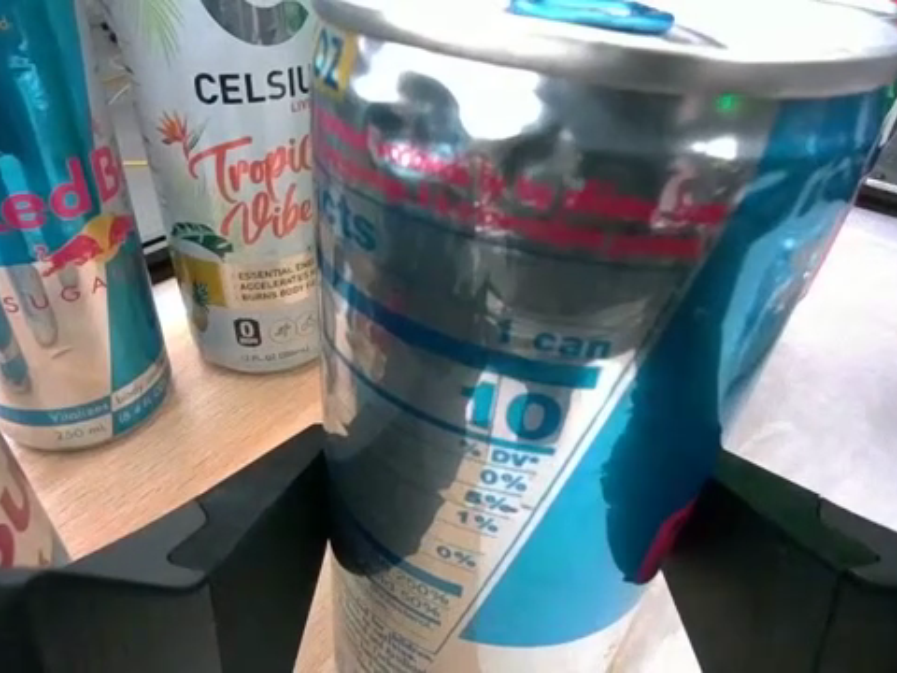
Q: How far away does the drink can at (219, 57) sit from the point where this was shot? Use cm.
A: Around 14.6 cm
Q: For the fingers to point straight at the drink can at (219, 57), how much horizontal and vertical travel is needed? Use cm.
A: Left by 5.9 cm, up by 7.1 cm
